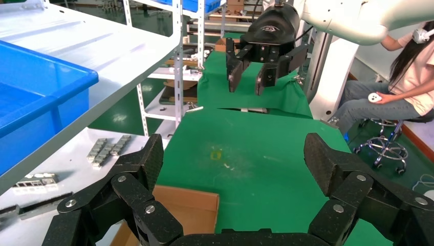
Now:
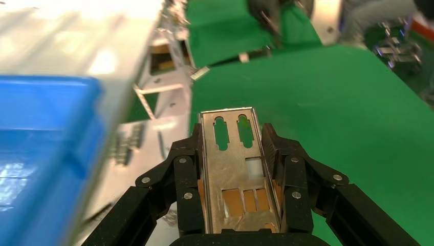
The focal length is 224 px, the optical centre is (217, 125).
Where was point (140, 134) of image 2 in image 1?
[126, 144]
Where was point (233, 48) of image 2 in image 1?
[236, 101]
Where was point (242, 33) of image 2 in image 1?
[246, 90]
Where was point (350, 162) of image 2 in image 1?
[288, 214]
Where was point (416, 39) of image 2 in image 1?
[405, 144]
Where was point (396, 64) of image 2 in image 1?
[382, 158]
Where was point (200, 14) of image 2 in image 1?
[215, 65]
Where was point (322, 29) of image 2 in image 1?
[318, 109]
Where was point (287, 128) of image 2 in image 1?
[247, 172]
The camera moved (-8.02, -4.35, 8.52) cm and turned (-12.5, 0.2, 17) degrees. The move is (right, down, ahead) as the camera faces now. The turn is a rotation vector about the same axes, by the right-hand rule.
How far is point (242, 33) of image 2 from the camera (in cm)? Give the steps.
In image 1: (246, 90)
Lens distortion: small
With the camera's turn undone = (246, 90) rotated by (12.5, -0.2, -17) degrees = (227, 31)
Shift in x = 227 - 242 = -15 px
Pixels from centre = 227 - 217 = 10 px
Depth = (focal length * move right - pixels from centre * move ahead) / shift = (224 * (-8.02) - 10 * 8.52) / (-15) = (-1796.48 - 85.2) / (-15) = -1881.68 / (-15) = 125.4 cm
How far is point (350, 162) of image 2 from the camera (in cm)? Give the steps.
In image 1: (288, 214)
Lens distortion: small
With the camera's turn undone = (288, 214) rotated by (12.5, -0.2, -17) degrees = (298, 139)
Shift in x = 298 - 350 = -52 px
Pixels from centre = 298 - 217 = 81 px
Depth = (focal length * move right - pixels from centre * move ahead) / shift = (224 * (-8.02) - 81 * 8.52) / (-52) = (-1796.48 - 690.12) / (-52) = -2486.6 / (-52) = 47.8 cm
